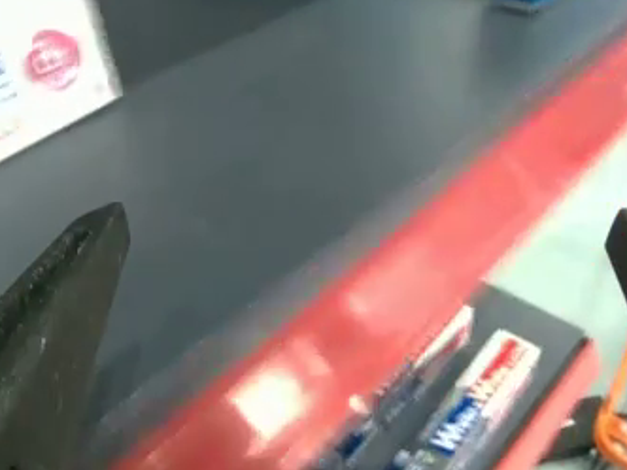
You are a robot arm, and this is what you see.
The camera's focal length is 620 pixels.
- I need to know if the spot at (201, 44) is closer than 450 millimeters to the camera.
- Yes.
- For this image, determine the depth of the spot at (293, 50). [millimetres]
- 312 millimeters.
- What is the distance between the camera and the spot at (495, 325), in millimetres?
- 688 millimeters or so.
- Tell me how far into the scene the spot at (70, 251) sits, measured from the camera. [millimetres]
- Approximately 113 millimeters.
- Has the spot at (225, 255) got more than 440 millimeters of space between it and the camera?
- No.
